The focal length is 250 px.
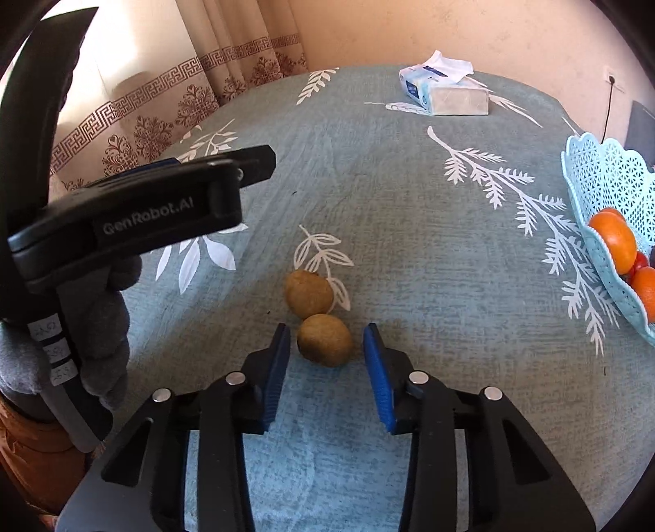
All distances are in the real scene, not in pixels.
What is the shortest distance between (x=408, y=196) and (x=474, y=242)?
6.4cm

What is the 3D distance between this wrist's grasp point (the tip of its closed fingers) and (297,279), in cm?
3.5

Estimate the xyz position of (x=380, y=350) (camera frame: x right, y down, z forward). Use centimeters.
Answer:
(2.3, 3.3, 9.6)

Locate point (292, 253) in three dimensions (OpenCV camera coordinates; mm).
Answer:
(-22, -10, 173)

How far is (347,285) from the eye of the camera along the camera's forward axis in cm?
14.9

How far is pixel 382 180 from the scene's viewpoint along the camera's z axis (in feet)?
0.66

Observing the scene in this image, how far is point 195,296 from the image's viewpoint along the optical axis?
170 millimetres

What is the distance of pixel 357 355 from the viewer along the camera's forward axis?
122mm

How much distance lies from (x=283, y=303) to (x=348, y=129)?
22.7 centimetres

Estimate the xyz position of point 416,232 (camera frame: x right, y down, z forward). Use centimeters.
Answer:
(6.2, -2.4, 16.1)

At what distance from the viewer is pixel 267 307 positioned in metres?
0.15

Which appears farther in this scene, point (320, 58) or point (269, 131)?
point (320, 58)

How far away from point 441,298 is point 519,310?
5.0cm

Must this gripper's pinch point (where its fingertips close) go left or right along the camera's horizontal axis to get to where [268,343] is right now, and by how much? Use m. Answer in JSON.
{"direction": "left", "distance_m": 0.033}

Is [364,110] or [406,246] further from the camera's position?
[364,110]

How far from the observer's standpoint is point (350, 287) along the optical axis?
0.15 metres

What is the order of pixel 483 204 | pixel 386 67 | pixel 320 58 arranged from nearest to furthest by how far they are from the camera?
1. pixel 483 204
2. pixel 386 67
3. pixel 320 58

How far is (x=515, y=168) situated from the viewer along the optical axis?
0.577 ft

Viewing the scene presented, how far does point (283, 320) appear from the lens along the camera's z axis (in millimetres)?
145

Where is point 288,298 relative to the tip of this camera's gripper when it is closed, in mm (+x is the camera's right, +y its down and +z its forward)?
(-20, -21, 4)

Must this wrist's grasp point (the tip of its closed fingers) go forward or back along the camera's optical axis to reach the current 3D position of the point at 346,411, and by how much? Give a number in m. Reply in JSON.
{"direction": "back", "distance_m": 0.024}

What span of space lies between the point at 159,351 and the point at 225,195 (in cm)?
14.5

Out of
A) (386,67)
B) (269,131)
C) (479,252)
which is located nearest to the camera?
(479,252)

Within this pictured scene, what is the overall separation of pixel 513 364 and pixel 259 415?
121mm

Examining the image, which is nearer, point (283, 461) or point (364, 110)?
point (283, 461)

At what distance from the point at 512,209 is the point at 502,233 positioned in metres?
0.03

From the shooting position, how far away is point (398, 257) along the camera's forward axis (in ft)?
0.50
